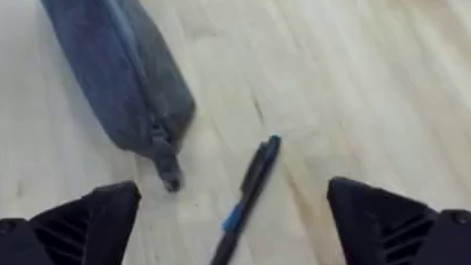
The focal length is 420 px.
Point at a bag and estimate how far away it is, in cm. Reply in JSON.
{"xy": [117, 63], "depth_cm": 31.1}
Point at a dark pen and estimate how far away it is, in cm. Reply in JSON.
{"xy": [244, 215], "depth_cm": 32.6}
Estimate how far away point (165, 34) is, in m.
0.412
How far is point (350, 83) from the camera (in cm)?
38.7
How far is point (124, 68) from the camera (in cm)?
30.7
